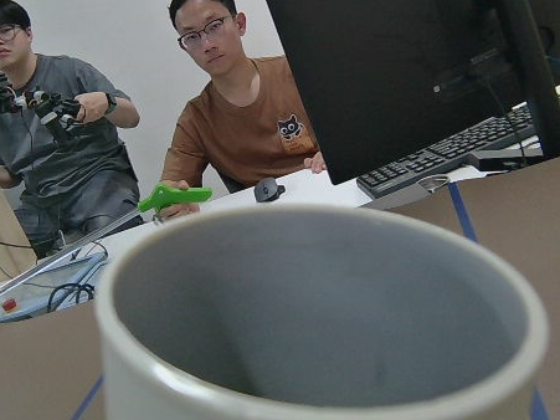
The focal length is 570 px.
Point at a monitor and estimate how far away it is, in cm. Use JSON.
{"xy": [443, 24], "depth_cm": 76.9}
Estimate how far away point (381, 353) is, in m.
0.15
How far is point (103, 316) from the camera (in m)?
0.10
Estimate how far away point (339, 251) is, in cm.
15.0
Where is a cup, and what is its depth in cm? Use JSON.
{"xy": [319, 334], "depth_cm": 15.2}
